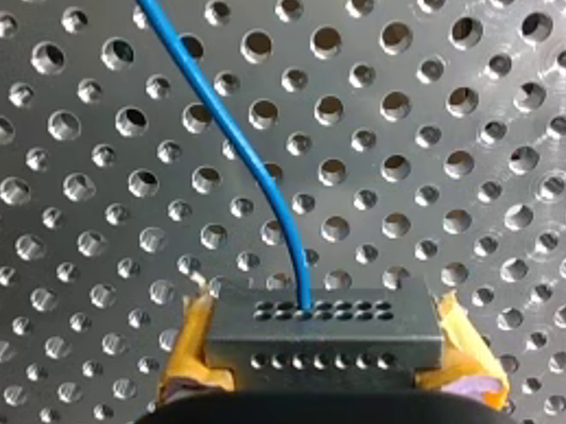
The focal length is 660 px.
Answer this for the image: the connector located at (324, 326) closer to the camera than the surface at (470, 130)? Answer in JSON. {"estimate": true}
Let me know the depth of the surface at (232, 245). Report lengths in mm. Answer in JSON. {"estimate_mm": 220}
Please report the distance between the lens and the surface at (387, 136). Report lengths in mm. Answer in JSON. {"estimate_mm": 203}
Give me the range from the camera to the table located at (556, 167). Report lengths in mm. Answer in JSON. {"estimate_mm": 206}
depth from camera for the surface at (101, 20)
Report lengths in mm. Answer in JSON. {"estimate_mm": 190}
